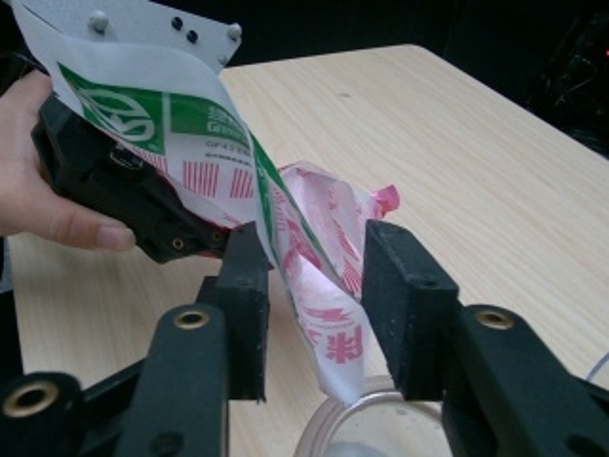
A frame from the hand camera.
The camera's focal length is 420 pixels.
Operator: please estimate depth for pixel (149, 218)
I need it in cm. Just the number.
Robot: 18
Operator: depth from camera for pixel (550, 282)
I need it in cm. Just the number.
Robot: 34
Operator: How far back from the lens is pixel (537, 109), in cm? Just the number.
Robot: 174
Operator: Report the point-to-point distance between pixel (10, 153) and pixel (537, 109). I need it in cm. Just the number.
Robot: 195
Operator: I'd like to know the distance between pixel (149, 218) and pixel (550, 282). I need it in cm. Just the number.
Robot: 31
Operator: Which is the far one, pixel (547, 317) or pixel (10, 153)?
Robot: pixel (547, 317)
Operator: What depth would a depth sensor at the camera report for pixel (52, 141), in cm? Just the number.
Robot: 17
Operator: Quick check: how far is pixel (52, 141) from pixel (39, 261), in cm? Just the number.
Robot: 16
